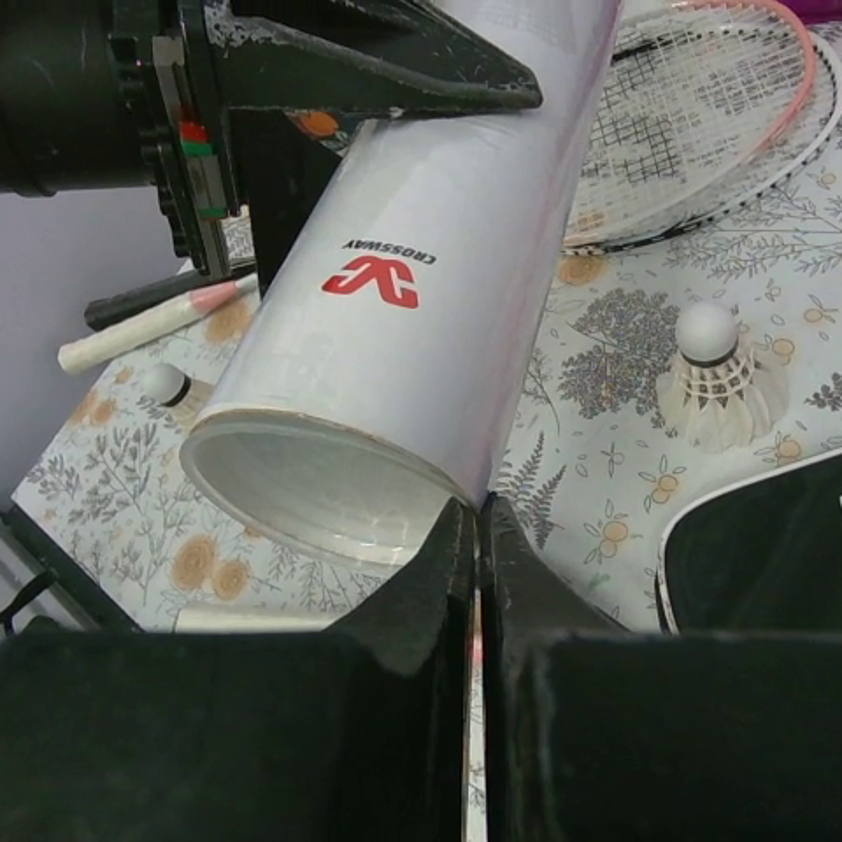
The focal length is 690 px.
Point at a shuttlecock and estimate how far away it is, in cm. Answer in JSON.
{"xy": [723, 390], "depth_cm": 32.4}
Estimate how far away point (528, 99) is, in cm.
17.5
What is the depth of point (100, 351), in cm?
62.9
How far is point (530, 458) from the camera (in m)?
0.398
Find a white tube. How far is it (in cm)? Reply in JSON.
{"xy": [363, 402], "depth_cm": 12.7}
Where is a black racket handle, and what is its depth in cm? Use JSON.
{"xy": [107, 311], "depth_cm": 63.9}
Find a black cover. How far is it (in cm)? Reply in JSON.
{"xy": [816, 548], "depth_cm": 29.6}
